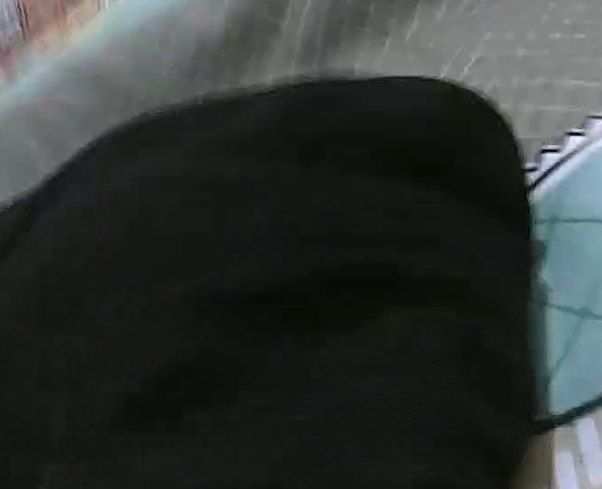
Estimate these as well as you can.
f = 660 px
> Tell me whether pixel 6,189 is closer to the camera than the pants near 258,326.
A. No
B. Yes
A
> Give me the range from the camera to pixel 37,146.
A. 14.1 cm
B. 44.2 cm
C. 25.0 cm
B
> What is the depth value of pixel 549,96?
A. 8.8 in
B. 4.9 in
A
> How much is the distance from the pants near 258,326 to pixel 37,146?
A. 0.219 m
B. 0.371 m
B
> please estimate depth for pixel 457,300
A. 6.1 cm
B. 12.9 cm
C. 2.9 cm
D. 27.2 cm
B
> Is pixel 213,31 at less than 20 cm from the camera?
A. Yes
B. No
B
